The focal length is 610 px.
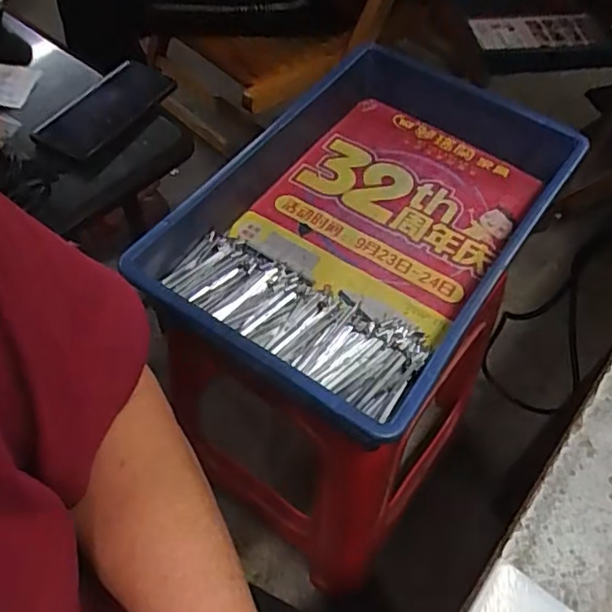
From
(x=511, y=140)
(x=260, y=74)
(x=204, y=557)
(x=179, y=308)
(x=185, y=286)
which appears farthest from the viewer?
(x=260, y=74)

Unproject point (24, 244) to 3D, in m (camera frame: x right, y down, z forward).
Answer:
(-0.120, -0.026, 0.263)

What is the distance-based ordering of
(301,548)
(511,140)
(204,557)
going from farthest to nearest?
(301,548) > (511,140) > (204,557)

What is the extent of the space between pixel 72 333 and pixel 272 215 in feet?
1.34

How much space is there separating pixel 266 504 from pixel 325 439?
0.923 feet

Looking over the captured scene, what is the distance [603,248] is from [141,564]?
0.42 m

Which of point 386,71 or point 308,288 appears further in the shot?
point 386,71

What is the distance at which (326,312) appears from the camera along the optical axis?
0.55m

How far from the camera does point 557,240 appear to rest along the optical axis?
1.16m

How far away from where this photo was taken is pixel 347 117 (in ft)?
2.31

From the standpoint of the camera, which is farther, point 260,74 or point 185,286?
point 260,74

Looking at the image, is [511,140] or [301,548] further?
[301,548]

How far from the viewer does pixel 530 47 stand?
4.333 ft

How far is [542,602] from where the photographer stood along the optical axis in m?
0.30

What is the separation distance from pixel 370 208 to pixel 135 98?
0.879 feet

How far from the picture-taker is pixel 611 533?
0.33 metres

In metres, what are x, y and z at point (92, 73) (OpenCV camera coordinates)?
(-0.233, -0.254, 0.671)

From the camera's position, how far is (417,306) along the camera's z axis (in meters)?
0.59

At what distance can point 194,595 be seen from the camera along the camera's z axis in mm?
267

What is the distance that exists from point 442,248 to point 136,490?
0.43 m

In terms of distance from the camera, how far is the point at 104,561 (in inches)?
11.10

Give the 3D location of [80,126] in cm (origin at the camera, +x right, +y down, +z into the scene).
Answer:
(-22.8, -18.1, 61.9)

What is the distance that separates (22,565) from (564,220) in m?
1.10
